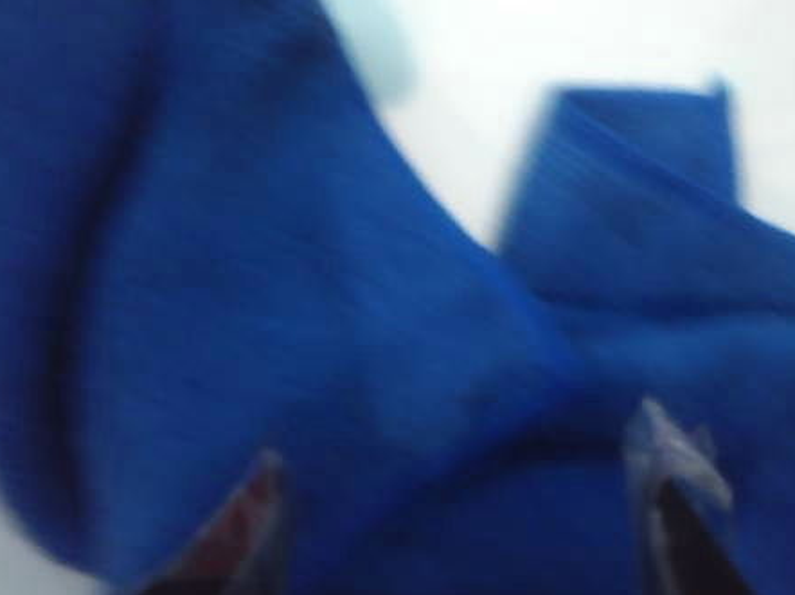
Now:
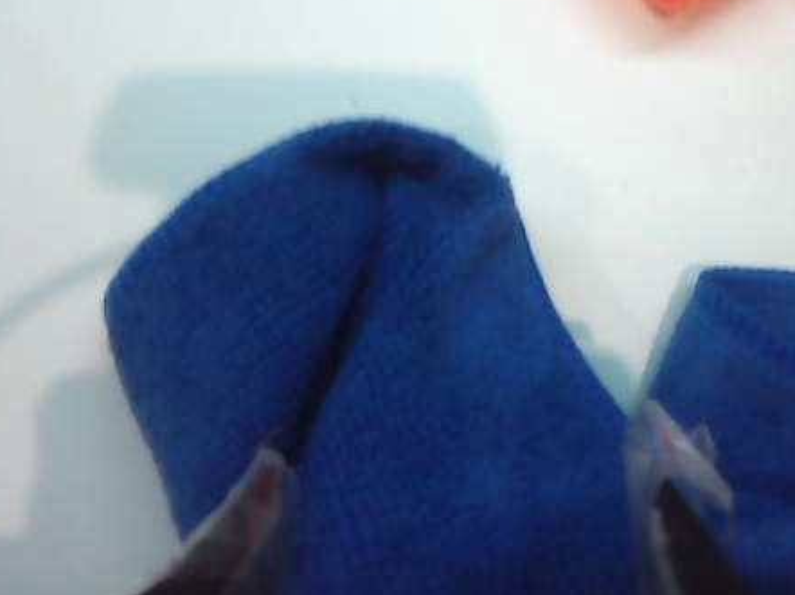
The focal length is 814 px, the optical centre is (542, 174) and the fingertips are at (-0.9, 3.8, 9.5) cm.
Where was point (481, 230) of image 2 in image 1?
[284, 39]
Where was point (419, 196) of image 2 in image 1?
out of view
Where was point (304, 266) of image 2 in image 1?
[68, 81]
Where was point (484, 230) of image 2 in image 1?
[287, 37]
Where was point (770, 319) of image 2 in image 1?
[627, 133]
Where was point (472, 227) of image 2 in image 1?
[272, 35]
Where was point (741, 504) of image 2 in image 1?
[599, 319]
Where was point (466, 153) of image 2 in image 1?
out of view
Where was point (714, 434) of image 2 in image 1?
[569, 252]
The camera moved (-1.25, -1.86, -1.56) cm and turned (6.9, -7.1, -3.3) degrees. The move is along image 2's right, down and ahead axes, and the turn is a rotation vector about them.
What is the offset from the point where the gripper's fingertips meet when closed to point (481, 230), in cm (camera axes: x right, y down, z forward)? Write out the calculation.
Match in image 1: (284, 39)
Lens distortion: small
Corrected for the turn = (284, 39) rotated by (-6.9, 7.1, 3.3) degrees = (399, 130)
Parallax in y = 130 − 230 = -100 px
Pixels from centre = 130 − 174 = -44 px
Depth = (focal length × move down − pixels from centre × move ahead) / parallax = (814 × (-1.86) − (-44) × (-1.56)) / (-100) = (-1514.04 − 68.64) / (-100) = -1582.68 / (-100) = 15.8 cm
Right of the camera = (x − centre x) × depth / focal length = (481 − 542) × 15.8 / 814 = -1.2 cm
Down from the camera = (y − centre y) × depth / focal length = (230 − 174) × 15.8 / 814 = 1.1 cm
Offset = (right, down, depth) − fingertips = (-1.2, 1.1, 15.8) − (-0.9, 3.8, 9.5) = (-0.3, -2.7, 6.3) cm
Would the fingertips close on that exact spot? no
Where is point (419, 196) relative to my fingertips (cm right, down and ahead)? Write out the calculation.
Match in image 1: out of view, so can't triangulate
Depth by eye ≈ 15.8 cm
Right of the camera = (x − centre x) × depth / focal length = (419 − 542) × 15.8 / 814 = -2.4 cm
Down from the camera = (y − centre y) × depth / focal length = (196 − 174) × 15.8 / 814 = 0.4 cm
Offset = (right, down, depth) − fingertips = (-2.4, 0.4, 15.8) − (-0.9, 3.8, 9.5) = (-1.5, -3.4, 6.3) cm
Would the fingertips close on that exact spot? no
